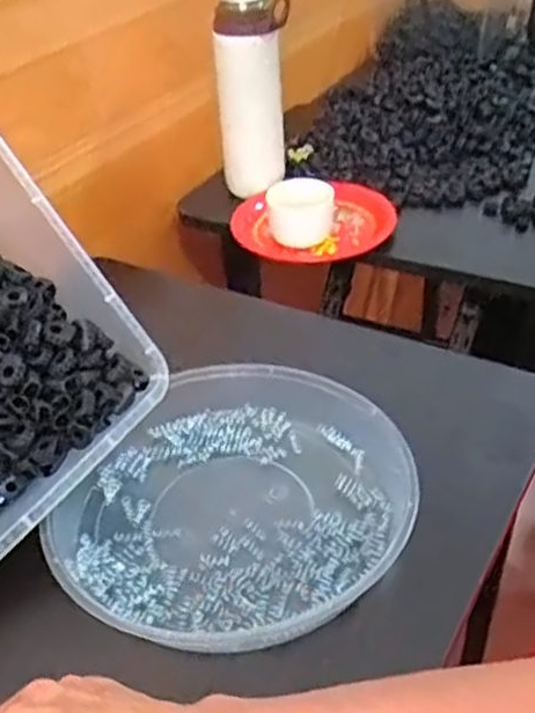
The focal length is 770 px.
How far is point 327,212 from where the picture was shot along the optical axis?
0.810 m

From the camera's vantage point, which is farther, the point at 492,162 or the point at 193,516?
the point at 492,162

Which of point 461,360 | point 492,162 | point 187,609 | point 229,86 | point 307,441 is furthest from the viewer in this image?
point 492,162

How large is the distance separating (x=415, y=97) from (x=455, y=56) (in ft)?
0.629

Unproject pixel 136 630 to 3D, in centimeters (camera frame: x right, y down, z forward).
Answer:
(-7.2, 15.0, 40.9)

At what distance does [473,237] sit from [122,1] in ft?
1.499

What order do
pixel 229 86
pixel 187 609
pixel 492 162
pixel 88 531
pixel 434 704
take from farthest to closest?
pixel 492 162 → pixel 229 86 → pixel 88 531 → pixel 187 609 → pixel 434 704

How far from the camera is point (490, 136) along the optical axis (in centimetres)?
96.3

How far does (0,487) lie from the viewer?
46.2 cm

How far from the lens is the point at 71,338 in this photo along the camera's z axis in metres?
0.509

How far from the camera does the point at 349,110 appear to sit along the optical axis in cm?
100.2

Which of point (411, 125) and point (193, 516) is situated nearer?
point (193, 516)

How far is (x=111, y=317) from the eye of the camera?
52.3cm

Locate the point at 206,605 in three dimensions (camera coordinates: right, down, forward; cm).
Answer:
(-3.6, 14.9, 44.8)

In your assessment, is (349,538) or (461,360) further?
(461,360)

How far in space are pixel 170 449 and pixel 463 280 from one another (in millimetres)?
344

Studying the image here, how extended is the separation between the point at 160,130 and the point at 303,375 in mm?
461

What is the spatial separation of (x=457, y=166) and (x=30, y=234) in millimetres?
571

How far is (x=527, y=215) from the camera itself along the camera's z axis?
2.762ft

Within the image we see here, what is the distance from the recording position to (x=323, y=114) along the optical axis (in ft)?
3.370

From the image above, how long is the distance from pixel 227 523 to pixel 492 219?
1.673 ft

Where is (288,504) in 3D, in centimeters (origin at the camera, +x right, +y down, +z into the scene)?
(1.5, 10.0, 51.5)

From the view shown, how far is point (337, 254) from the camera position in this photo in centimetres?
77.8
